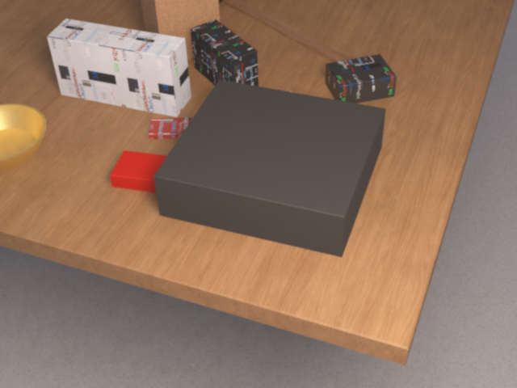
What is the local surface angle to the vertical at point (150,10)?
Approx. 0 deg
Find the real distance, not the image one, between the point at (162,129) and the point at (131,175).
Approx. 109 mm
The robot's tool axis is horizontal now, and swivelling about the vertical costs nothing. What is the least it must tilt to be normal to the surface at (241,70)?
Approx. 0 deg
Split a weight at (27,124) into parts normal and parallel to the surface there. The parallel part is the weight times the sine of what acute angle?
Approx. 57 deg
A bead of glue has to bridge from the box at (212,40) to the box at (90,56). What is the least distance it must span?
Approx. 41 mm
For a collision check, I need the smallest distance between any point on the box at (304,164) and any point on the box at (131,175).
Approx. 12 mm
